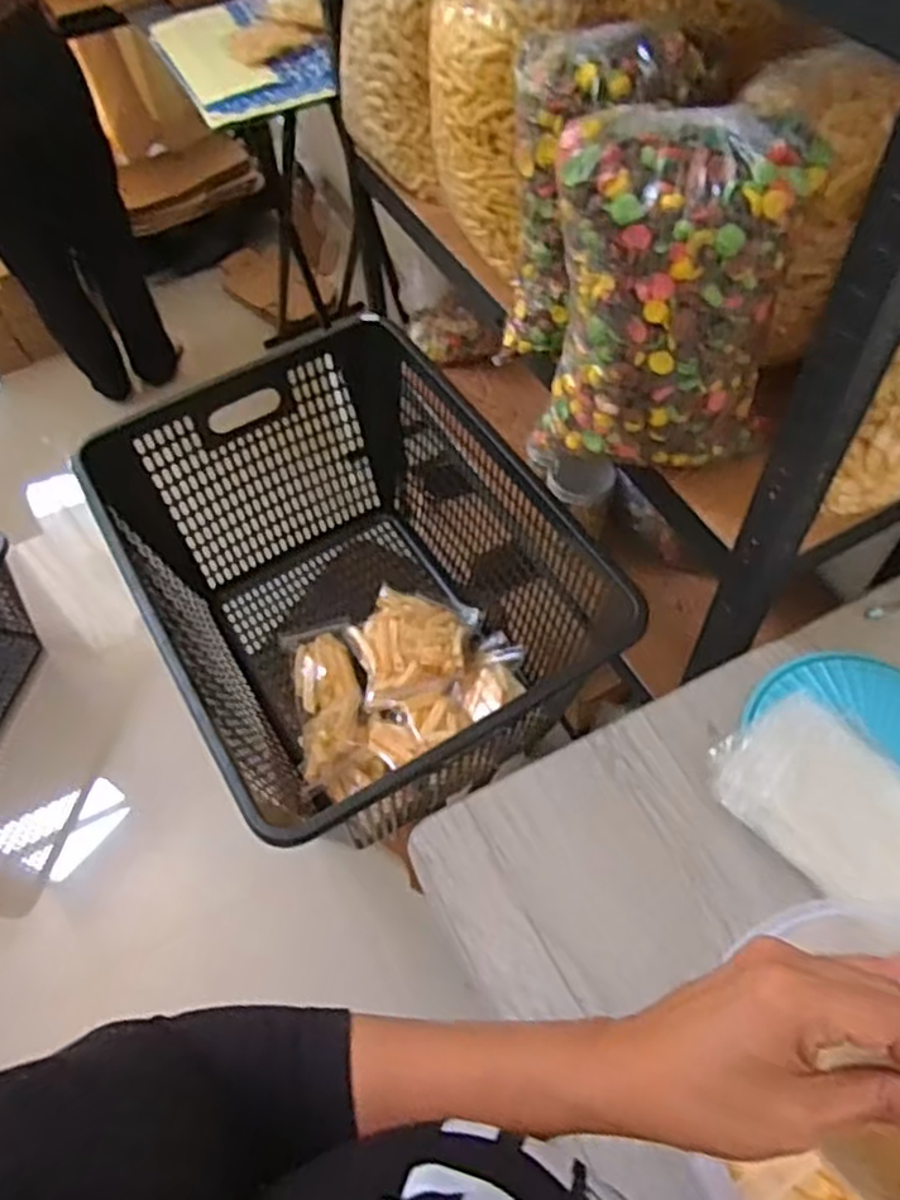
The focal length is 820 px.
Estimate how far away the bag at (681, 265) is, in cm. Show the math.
Endpoints: (681, 108), (681, 467)
True span ≈ 29.8 cm
Span in pixels = 467 - 108 = 359 px
Depth = focal length · true span / span in pixels = 820 · 29.8 / 359 = 68.1 cm
